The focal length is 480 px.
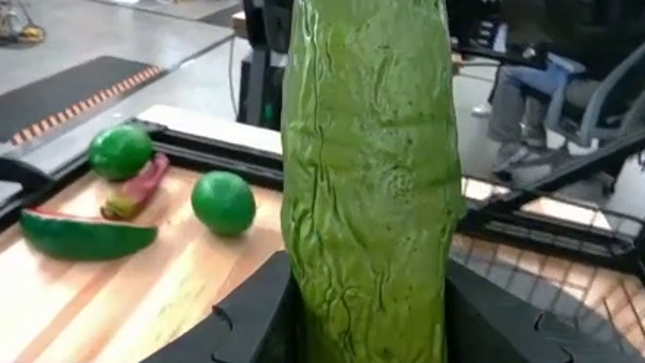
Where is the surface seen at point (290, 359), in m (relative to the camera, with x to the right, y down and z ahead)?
(-0.006, 0.032, 0.086)

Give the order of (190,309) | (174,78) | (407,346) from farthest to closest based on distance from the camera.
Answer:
(174,78) → (190,309) → (407,346)

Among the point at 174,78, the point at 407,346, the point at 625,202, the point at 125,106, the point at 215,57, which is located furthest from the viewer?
the point at 215,57

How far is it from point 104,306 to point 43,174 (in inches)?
8.23

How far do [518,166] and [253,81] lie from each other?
166.2 cm

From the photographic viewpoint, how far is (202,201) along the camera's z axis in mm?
533

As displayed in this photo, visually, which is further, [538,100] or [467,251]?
[538,100]

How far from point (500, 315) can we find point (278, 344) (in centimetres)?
3.5

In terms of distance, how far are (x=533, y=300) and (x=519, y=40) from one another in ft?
1.187

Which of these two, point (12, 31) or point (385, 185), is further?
point (12, 31)

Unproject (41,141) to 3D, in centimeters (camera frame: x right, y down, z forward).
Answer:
(-140.4, -20.1, 236.8)

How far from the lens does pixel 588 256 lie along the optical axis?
23.53 inches

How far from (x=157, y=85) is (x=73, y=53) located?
0.858m

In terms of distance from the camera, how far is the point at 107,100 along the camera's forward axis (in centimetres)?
290.5

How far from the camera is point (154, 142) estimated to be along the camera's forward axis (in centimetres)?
69.3

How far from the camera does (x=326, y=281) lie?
8.4 cm

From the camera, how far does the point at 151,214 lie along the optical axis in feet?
1.863

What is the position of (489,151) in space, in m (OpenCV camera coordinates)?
(1.020, -0.183, 2.891)

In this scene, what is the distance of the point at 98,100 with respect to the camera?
288.4 cm

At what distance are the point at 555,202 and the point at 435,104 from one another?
689 mm

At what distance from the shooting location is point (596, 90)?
232.7cm

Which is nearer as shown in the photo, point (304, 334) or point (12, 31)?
point (304, 334)

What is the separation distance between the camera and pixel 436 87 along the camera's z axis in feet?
0.288
